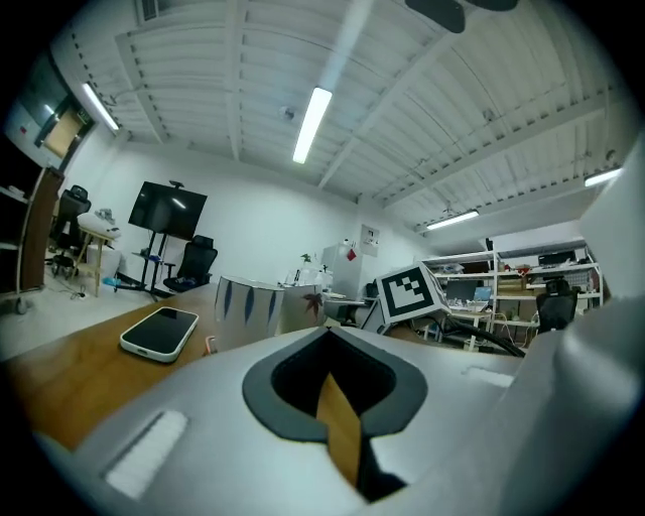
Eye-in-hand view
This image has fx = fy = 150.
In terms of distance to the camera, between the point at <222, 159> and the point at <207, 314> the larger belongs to the point at <222, 159>.
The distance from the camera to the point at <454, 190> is 2.28 m.
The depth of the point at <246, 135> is 2.00 m.
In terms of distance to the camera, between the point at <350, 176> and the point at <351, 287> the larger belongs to the point at <350, 176>.
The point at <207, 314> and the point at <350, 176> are 3.12 m apart.
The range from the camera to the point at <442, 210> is 2.94 m.
